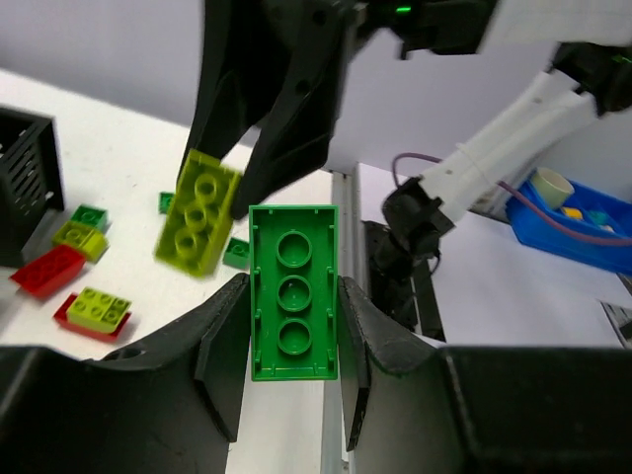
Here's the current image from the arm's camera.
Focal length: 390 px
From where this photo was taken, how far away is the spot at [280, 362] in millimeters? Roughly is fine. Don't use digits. One hundred forty-one millimetres.
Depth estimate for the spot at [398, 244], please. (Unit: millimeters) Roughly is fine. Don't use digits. Five hundred forty-two millimetres.
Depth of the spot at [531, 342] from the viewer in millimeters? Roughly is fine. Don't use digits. Five hundred ninety-nine millimetres.
